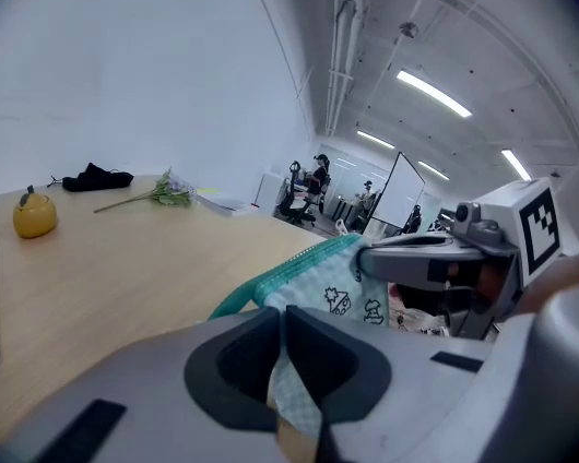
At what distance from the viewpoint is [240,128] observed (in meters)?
1.222

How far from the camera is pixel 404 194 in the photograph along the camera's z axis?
2114mm

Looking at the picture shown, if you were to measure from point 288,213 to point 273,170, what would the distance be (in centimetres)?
74.5

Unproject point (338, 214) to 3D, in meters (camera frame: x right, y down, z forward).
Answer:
(1.549, -0.535, 5.146)

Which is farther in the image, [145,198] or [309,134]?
[309,134]

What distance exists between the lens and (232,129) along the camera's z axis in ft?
3.681

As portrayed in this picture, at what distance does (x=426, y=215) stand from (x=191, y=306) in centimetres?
607.9

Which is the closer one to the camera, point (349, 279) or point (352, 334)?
point (352, 334)

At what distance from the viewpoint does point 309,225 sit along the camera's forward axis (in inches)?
138.97

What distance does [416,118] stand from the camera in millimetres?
3276

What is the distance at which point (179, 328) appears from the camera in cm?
16.2

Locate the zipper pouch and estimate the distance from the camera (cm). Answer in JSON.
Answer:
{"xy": [333, 288], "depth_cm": 12.7}

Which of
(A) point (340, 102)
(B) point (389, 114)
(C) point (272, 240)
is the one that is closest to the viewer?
(C) point (272, 240)

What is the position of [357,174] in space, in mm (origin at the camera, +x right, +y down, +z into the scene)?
(2141, -1775, 4810)

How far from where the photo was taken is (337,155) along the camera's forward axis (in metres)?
4.770

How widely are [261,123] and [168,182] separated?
1.473 m

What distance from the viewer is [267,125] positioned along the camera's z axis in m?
1.649

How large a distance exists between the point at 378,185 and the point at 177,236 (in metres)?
5.549
